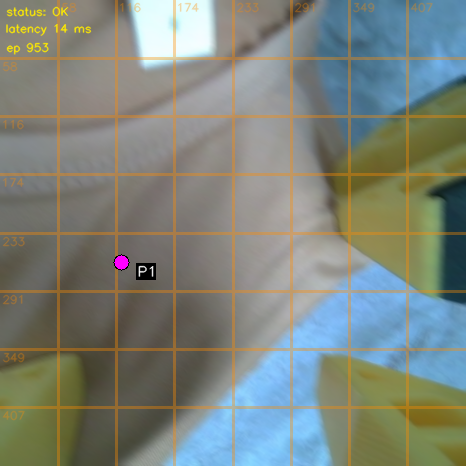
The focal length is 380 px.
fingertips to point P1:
0.8 inches to the left, then 0.8 inches up, then 0.8 inches forward
